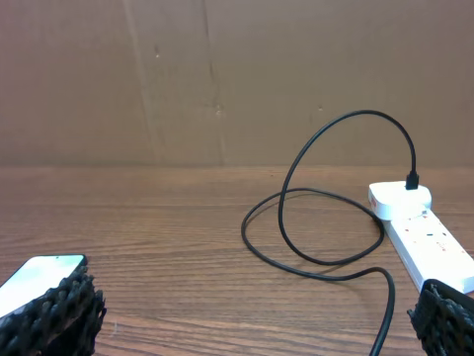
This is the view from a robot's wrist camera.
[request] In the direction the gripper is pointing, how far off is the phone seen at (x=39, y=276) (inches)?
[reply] ~8.5 inches.
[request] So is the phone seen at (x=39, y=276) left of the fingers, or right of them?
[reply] Left.
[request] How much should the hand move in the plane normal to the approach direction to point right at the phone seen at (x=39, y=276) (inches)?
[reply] 10.3 inches to the left and 7.4 inches down.
